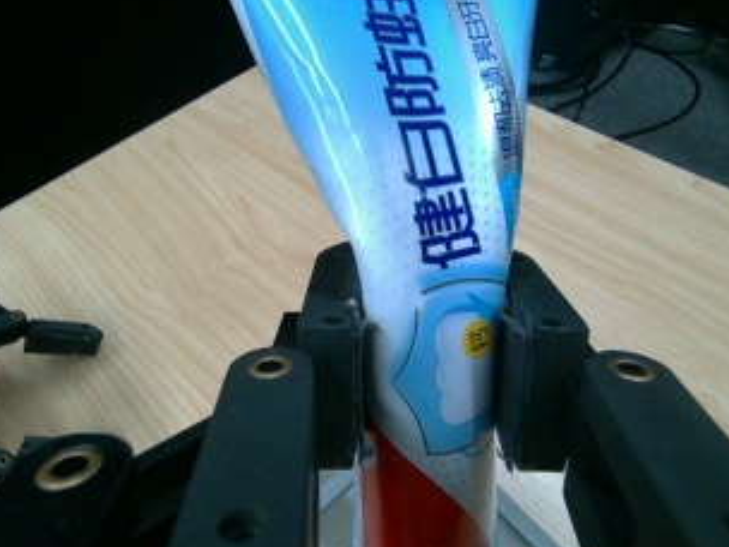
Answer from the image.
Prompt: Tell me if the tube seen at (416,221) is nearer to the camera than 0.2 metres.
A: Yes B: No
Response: A

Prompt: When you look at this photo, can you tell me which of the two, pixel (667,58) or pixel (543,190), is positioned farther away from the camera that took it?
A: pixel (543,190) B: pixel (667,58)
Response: B

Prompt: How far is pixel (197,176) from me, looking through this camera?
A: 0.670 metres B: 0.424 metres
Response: B

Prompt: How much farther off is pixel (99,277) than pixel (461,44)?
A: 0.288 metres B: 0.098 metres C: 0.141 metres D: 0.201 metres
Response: A

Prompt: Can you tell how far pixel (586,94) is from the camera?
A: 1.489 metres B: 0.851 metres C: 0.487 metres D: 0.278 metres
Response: A

